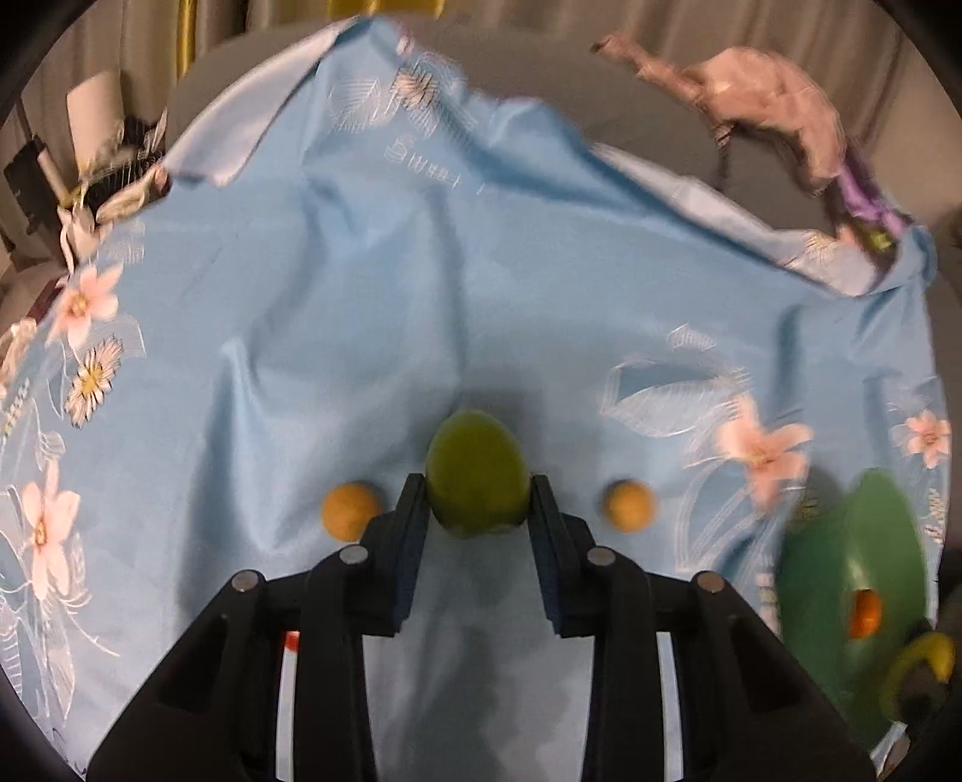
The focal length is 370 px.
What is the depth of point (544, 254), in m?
0.294
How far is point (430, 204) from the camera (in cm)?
22.7
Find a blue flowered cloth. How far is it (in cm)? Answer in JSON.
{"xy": [372, 248], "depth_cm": 23.3}
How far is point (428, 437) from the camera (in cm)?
16.8
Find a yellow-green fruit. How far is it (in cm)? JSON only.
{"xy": [475, 471], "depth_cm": 10.5}
